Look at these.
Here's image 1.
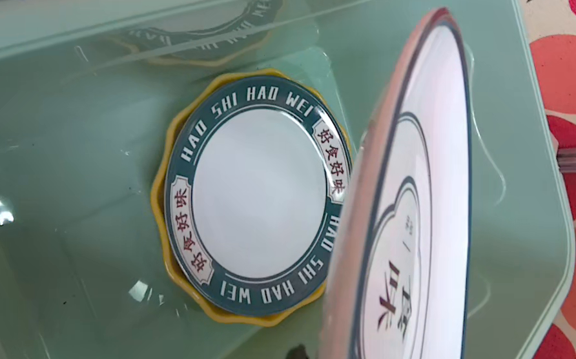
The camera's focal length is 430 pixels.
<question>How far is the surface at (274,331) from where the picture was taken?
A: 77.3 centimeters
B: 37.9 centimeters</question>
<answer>B: 37.9 centimeters</answer>
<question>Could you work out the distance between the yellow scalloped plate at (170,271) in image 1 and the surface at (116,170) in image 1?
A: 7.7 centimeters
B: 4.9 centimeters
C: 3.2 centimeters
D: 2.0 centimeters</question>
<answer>A: 7.7 centimeters</answer>
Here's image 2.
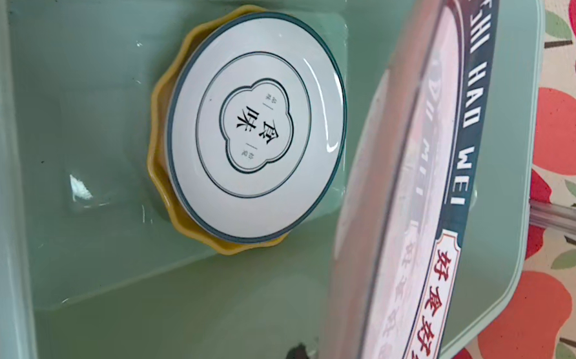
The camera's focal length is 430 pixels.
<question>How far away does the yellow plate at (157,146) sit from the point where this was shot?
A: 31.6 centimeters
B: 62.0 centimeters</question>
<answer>A: 31.6 centimeters</answer>
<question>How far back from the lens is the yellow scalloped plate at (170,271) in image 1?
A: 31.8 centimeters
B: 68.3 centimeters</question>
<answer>A: 31.8 centimeters</answer>
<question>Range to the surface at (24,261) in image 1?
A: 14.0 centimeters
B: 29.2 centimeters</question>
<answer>B: 29.2 centimeters</answer>
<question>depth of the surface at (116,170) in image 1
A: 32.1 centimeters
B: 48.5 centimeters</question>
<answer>A: 32.1 centimeters</answer>
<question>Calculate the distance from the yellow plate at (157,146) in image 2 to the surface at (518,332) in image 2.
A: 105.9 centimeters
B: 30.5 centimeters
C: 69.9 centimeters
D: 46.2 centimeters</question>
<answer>C: 69.9 centimeters</answer>
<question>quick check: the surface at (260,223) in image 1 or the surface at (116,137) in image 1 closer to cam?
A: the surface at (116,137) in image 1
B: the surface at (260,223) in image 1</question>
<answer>A: the surface at (116,137) in image 1</answer>
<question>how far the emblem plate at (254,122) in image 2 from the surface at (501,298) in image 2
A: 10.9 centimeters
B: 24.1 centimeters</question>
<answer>B: 24.1 centimeters</answer>
